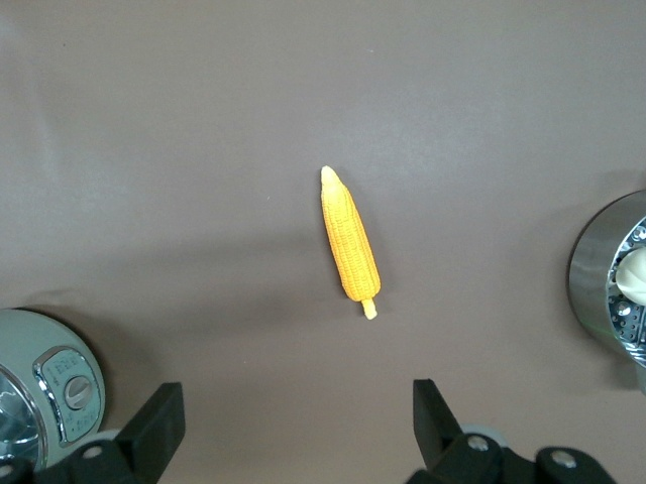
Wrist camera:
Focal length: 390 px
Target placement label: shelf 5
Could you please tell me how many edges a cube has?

A cube has 12 edges.

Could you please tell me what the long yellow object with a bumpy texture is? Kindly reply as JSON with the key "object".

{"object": "toy ear of corn"}

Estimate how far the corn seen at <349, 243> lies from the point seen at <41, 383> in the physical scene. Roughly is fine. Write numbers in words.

four hundred four millimetres

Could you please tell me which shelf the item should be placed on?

Shelf 5

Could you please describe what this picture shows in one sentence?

A toy ear of corn lies on a plain grey-brown surface, with a pale green appliance at the lower left, a round metallic object at the right edge and dark gripper fingers at the bottom.

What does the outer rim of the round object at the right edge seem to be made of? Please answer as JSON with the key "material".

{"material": "metal"}

